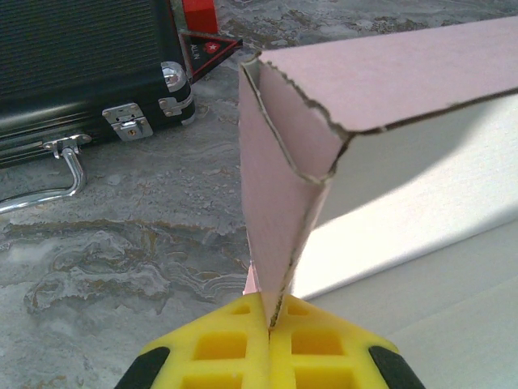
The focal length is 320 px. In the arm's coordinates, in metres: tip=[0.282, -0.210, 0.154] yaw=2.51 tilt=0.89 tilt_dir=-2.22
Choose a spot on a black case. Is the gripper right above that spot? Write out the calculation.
Black case: at (92, 69)
Going straight down, the gripper lands at: (267, 314)
Error right in the picture: about -0.125 m
Error up in the picture: about 0.170 m
Picture right, in the arm's axes = (cos(yaw), sin(yaw)) = (cos(2.51), sin(2.51)) = (-0.807, 0.590)
Picture up, in the arm's axes = (-sin(yaw), cos(yaw)) = (-0.590, -0.807)
Move = error right * picture right + error up * picture up = -0.125 * (-0.807, 0.590) + 0.170 * (-0.590, -0.807) = (0.001, -0.211) m
New position = tip + move = (0.282, -0.210) + (0.001, -0.211) = (0.283, -0.421) m
Length of the move = sqrt(0.001^2 + (-0.211)^2) = 0.211 m
Lined up (within 0.02 m)? 0.211 >= 0.02, so no
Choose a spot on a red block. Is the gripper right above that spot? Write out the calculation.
Red block: at (200, 11)
Going straight down, the gripper lands at: (267, 314)
Error right in the picture: about -0.062 m
Error up in the picture: about 0.282 m
Picture right, in the arm's axes = (cos(yaw), sin(yaw)) = (cos(2.51), sin(2.51)) = (-0.807, 0.590)
Picture up, in the arm's axes = (-sin(yaw), cos(yaw)) = (-0.590, -0.807)
Move = error right * picture right + error up * picture up = -0.062 * (-0.807, 0.590) + 0.282 * (-0.590, -0.807) = (-0.116, -0.264) m
New position = tip + move = (0.282, -0.210) + (-0.116, -0.264) = (0.166, -0.474) m
Length of the move = sqrt((-0.116)^2 + (-0.264)^2) = 0.288 m
Lined up (within 0.02 m)? 0.288 >= 0.02, so no
